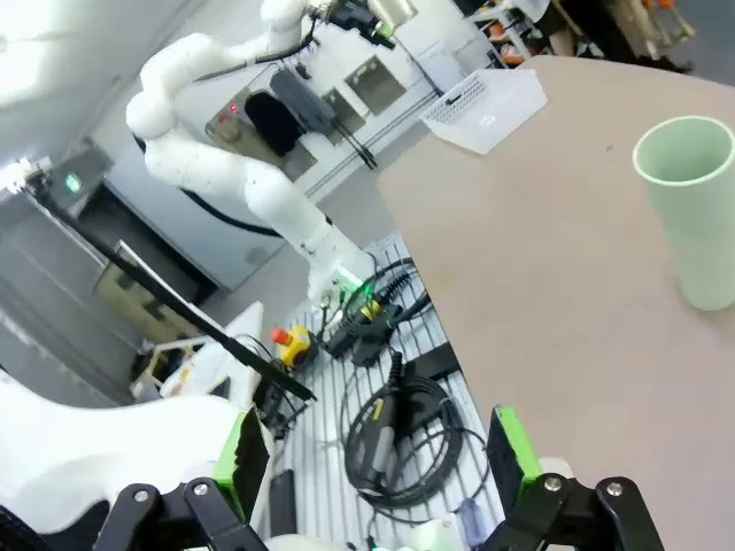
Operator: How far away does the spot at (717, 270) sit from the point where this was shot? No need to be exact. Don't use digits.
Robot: twenty-five centimetres
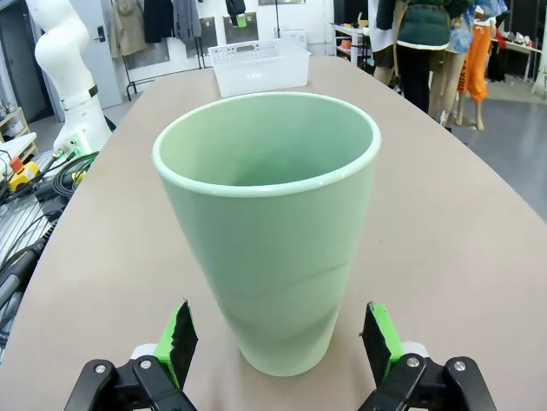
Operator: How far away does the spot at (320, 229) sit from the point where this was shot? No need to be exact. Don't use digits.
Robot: ten centimetres
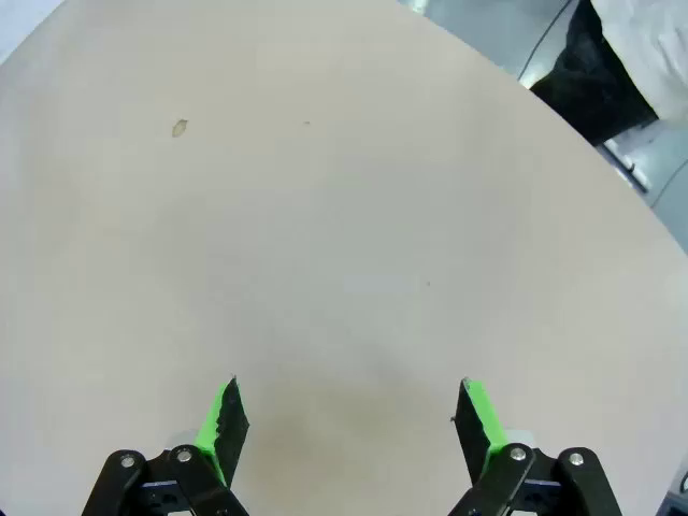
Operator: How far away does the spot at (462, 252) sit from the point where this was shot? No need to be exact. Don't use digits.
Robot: twenty-seven centimetres
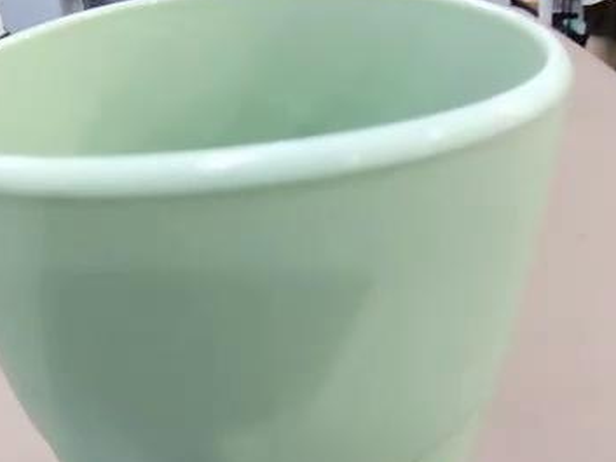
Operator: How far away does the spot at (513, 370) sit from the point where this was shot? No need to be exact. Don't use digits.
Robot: twenty-six centimetres
